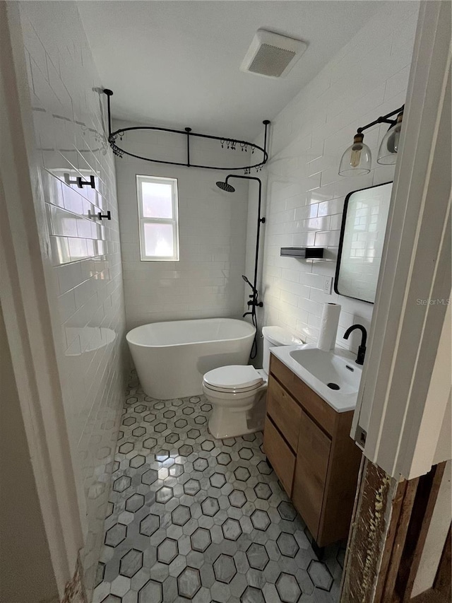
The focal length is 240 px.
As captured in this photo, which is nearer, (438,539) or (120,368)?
(438,539)

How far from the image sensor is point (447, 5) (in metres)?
0.42

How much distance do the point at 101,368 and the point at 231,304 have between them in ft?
6.39

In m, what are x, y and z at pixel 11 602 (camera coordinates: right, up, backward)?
(-0.45, -0.63, -0.50)

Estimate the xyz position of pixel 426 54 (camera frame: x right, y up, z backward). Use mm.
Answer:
(381, 470, -458)

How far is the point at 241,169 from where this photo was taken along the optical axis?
258 centimetres

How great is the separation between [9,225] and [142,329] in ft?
7.94

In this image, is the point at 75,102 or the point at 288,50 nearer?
the point at 75,102

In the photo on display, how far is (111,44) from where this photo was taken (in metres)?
1.48

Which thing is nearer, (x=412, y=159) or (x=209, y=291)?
(x=412, y=159)

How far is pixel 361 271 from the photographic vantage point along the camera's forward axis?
142cm

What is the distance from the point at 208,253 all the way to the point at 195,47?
1.76m

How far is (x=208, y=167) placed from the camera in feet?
8.86

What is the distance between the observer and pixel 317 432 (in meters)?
1.13

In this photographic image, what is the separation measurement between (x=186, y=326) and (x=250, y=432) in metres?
1.41

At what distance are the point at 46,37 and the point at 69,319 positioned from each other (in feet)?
3.03

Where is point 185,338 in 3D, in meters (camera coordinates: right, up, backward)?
(-0.50, -0.45, -2.96)

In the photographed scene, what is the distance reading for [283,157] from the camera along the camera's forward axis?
218 cm

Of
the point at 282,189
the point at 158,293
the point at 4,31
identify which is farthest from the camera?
the point at 158,293

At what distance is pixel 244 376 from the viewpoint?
1.91m

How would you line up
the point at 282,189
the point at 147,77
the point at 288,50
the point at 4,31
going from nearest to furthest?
the point at 4,31 → the point at 288,50 → the point at 147,77 → the point at 282,189

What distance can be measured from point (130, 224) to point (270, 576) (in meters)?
2.90

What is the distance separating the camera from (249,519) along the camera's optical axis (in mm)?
1362
